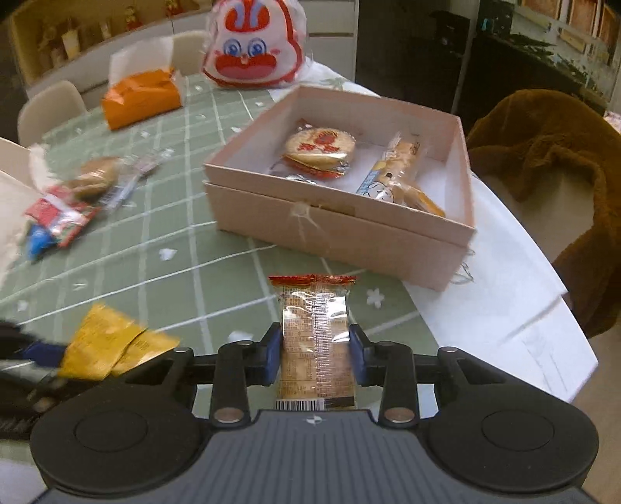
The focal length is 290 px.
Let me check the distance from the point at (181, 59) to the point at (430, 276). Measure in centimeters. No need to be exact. 110 cm
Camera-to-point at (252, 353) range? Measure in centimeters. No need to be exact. 9 cm
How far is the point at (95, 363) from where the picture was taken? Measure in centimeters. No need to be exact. 13 cm
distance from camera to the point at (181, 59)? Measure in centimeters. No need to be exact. 78 cm
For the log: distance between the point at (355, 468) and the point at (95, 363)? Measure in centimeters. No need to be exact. 17 cm
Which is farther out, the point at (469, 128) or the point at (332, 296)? The point at (469, 128)
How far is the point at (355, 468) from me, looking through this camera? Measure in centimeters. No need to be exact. 4 cm
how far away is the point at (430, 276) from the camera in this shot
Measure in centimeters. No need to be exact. 20 cm
